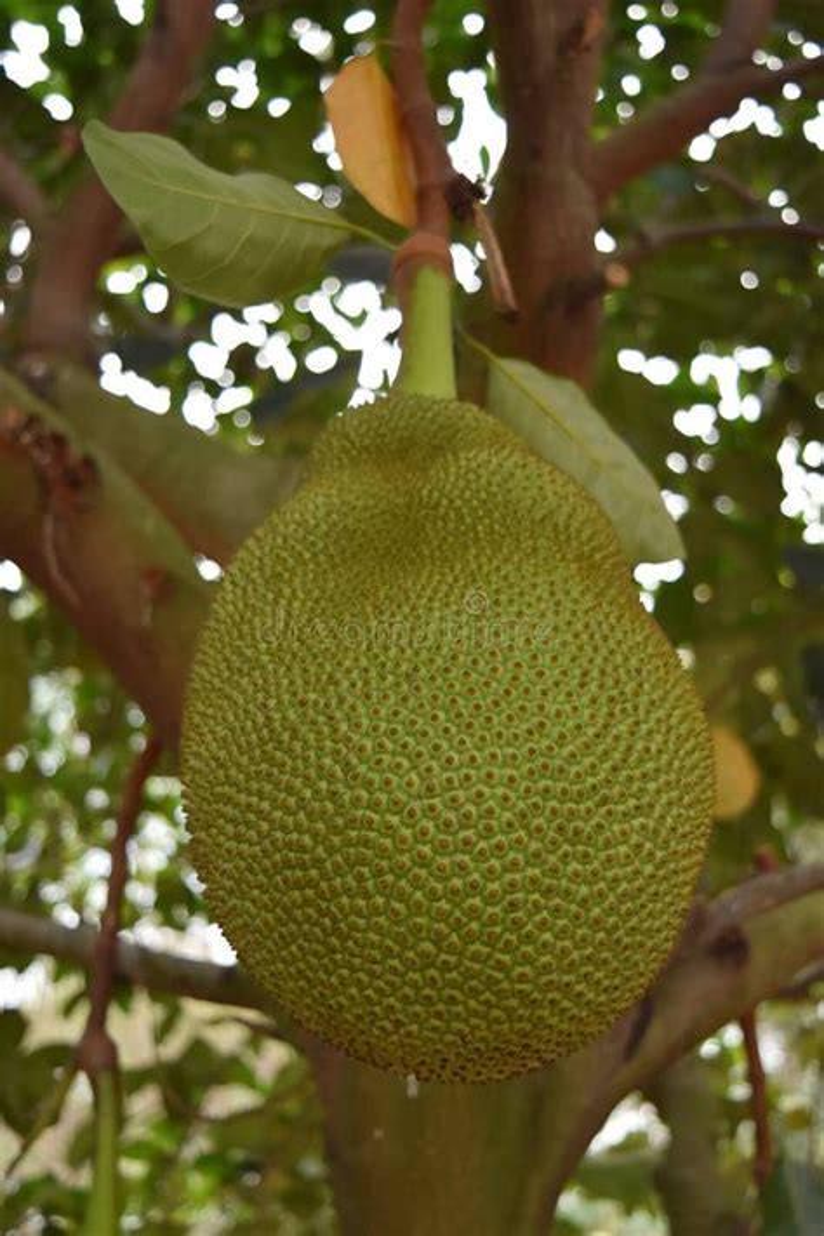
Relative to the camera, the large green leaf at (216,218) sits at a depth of 1105 mm.
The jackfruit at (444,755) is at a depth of 967 mm.
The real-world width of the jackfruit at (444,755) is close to 234 mm.
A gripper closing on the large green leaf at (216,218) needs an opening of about 63 mm.
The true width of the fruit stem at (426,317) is 25 mm.
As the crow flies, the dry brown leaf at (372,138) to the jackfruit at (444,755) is 385 mm.
